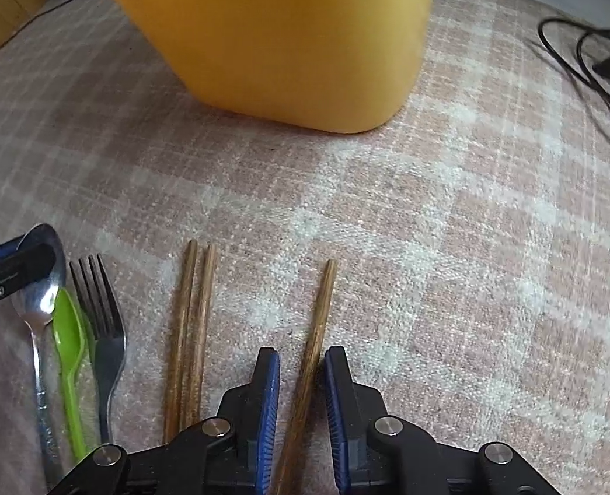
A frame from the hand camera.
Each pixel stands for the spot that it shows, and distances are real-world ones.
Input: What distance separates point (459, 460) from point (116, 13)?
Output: 0.409 metres
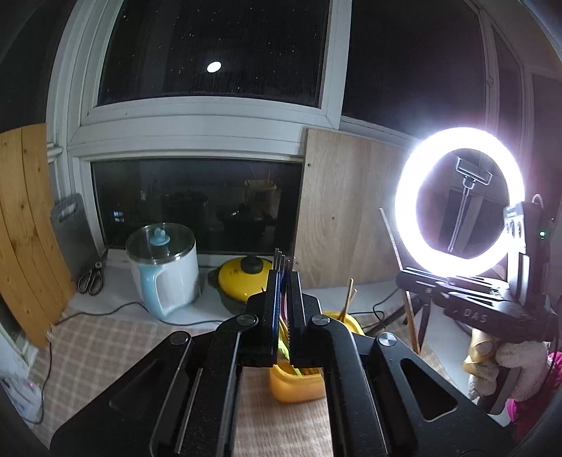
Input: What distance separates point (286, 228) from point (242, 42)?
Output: 0.525 metres
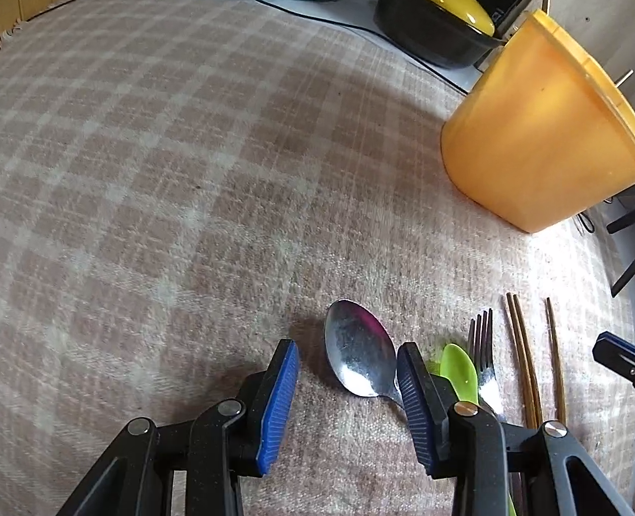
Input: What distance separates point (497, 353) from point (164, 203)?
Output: 0.213 metres
